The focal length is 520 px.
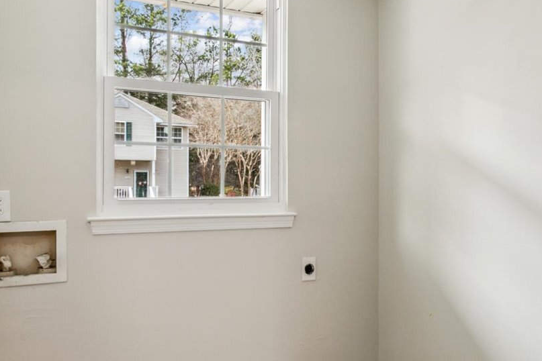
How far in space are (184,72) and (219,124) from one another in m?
0.30

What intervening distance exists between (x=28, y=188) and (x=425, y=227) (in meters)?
1.82

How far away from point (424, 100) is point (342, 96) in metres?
0.48

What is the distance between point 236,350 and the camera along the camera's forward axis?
8.55 feet

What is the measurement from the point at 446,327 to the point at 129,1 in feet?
7.07

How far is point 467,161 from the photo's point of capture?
2295 mm

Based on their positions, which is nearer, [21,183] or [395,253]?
[21,183]

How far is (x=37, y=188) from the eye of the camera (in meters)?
2.29

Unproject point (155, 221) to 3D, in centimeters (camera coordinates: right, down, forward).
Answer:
(-52, 19, 245)

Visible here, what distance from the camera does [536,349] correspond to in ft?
6.30

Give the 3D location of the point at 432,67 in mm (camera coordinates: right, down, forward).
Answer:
(809, -564, 2545)

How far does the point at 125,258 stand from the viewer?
2419mm

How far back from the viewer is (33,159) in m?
2.28

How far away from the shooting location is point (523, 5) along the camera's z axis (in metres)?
2.02

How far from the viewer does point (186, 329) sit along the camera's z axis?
2.52 metres

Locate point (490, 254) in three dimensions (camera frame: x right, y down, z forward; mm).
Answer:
(946, 319, 2146)

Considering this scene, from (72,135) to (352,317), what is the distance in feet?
5.58

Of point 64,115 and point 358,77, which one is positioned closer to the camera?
point 64,115

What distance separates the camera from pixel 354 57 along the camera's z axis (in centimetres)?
291

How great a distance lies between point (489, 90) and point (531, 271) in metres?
0.79

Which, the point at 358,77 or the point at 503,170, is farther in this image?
the point at 358,77
